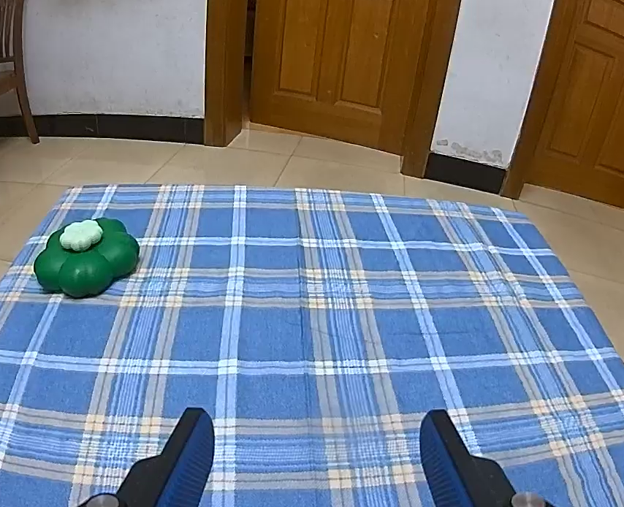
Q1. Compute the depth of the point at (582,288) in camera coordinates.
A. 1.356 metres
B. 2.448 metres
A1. A. 1.356 metres

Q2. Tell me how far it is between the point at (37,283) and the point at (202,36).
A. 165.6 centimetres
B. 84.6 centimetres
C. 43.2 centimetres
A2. A. 165.6 centimetres

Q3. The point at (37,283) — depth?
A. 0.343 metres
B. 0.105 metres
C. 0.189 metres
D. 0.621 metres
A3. A. 0.343 metres

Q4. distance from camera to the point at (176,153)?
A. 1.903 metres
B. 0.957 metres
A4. A. 1.903 metres

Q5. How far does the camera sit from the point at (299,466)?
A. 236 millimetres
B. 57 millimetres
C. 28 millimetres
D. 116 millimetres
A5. A. 236 millimetres

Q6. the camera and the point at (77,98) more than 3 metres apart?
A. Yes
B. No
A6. B. No

